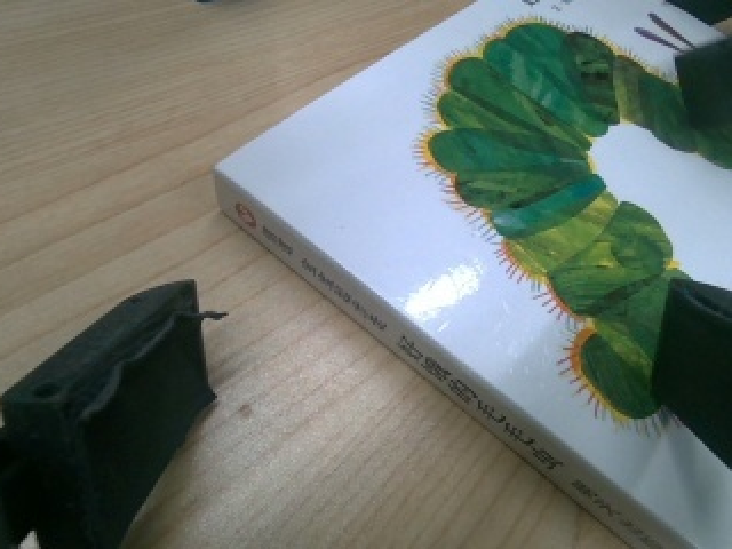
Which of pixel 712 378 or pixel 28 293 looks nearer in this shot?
pixel 712 378

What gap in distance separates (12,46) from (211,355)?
0.108 m

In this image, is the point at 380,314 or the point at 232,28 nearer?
the point at 380,314

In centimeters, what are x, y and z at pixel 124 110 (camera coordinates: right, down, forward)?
(-6.4, -4.3, 13.3)

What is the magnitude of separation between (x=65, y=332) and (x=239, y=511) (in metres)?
0.051

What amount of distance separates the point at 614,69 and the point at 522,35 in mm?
31

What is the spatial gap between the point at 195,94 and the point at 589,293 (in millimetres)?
116

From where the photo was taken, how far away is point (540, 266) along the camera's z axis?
111mm

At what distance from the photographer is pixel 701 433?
3.11 inches

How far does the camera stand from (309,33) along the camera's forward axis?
0.161 meters

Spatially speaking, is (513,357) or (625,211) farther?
(625,211)

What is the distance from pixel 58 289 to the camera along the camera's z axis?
0.106 meters

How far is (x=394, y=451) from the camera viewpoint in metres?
0.101

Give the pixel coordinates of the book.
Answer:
(488, 229)

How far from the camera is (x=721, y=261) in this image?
0.375 feet

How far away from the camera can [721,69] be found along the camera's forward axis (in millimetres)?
132

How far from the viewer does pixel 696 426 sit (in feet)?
0.261

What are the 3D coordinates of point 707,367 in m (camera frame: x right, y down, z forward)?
(0.053, 0.014, 0.075)
